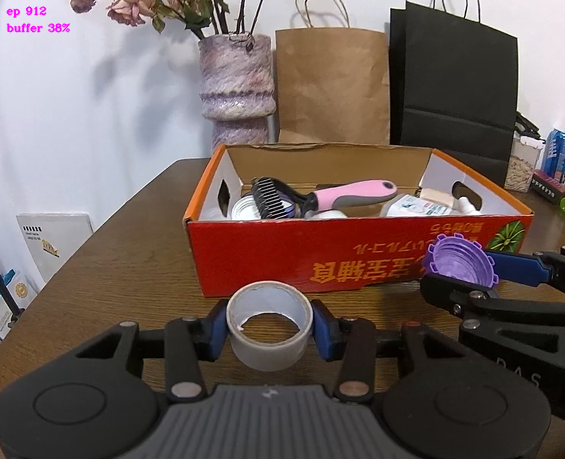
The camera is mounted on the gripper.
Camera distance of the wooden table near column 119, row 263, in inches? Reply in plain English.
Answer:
It's about 10.2 inches away.
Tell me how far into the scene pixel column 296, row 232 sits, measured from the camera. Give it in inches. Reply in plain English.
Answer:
Pixel column 296, row 232 sits about 7.6 inches away.
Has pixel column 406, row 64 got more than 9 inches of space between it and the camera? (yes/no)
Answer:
yes
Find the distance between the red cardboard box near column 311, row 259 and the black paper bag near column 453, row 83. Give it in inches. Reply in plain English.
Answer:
It comes to 16.9 inches.
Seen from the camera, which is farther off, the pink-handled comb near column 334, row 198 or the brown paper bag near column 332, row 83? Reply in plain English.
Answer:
The farther one is the brown paper bag.
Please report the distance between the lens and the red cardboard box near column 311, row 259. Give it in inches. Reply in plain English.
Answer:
Depth: 8.1 inches.
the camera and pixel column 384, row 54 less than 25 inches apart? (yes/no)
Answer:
yes
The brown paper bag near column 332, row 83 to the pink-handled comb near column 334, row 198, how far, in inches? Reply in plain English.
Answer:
I'd say 10.9 inches.
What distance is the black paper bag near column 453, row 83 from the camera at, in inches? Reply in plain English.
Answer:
15.1 inches or so.
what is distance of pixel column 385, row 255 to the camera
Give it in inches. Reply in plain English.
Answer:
8.3 inches.
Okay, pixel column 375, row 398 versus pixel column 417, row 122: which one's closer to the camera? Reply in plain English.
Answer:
Pixel column 375, row 398 is in front.
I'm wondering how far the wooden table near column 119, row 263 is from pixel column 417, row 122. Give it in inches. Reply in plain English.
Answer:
19.0 inches or so.
